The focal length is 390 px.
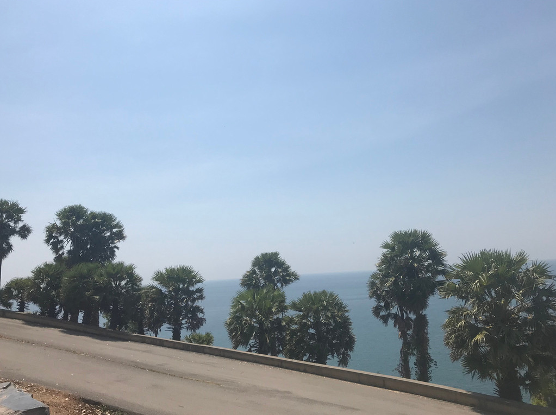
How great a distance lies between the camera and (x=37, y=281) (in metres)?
24.3

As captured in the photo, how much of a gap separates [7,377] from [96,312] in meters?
11.5

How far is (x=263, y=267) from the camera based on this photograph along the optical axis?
109 feet

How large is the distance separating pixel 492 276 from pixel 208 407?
28.3 feet

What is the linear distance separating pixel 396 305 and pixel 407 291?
4.86ft

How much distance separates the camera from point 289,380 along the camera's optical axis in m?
12.8

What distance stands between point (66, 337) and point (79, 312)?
5711 millimetres

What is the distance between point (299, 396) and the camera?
11.2 meters

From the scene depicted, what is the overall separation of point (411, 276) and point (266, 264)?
15.3 m

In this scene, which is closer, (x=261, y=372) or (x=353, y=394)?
(x=353, y=394)

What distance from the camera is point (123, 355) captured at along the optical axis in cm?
1548

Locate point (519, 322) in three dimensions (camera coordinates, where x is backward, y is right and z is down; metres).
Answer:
(-10.70, 6.57, 3.14)

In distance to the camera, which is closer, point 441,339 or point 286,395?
point 286,395

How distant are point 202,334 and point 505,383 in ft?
48.3

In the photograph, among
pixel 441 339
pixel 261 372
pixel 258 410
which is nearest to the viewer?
pixel 258 410

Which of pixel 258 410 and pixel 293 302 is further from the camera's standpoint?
pixel 293 302

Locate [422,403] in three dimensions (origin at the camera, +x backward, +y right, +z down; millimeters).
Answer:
(-10819, 3968, 5412)

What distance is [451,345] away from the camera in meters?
11.5

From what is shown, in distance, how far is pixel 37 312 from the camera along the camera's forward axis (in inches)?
1004

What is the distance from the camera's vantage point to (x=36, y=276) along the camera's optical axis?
24.3 metres

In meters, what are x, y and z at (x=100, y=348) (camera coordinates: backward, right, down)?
(-16.68, -7.66, 6.07)

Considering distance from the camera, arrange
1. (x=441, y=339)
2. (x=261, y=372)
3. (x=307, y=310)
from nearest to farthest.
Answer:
1. (x=261, y=372)
2. (x=307, y=310)
3. (x=441, y=339)

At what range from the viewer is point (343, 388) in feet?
39.5
